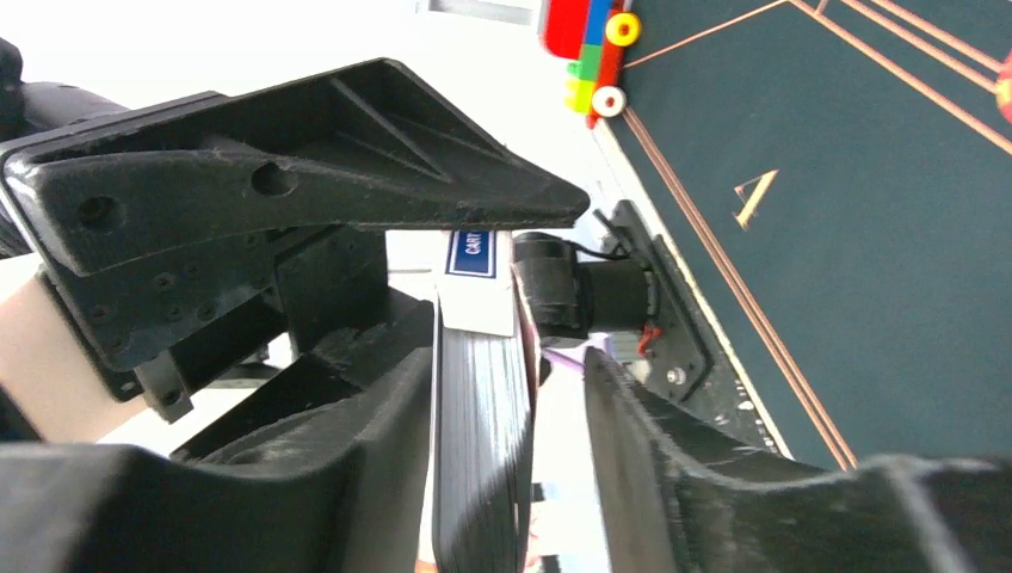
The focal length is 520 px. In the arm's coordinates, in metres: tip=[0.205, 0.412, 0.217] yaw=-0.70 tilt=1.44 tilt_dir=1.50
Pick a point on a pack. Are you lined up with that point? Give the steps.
Pack: pixel (483, 443)
Where the gripper would land if lowered straight down: right of the image
Gap right in the image ≈ 0.030 m (as if seen from straight overhead; perspective puts the point's pixel left of the landing spot)
Gap up in the image ≈ -0.012 m
Image right, in the arm's axes = (cos(yaw), sin(yaw)) = (cos(-0.70), sin(-0.70)) = (0.765, -0.644)
Image up, in the arm's axes = (-sin(yaw), cos(yaw)) = (0.644, 0.765)
Move = gap right × image right + gap up × image up = 0.030 × (0.765, -0.644) + (-0.012) × (0.644, 0.765) = (0.015, -0.029) m
Goal = tip + move = (0.205, 0.412) + (0.015, -0.029) = (0.220, 0.383) m
Distance to move = √(0.015² + (-0.029)²) = 0.033 m
Lined up (within 0.02 m)? 0.033 ≥ 0.02, so no
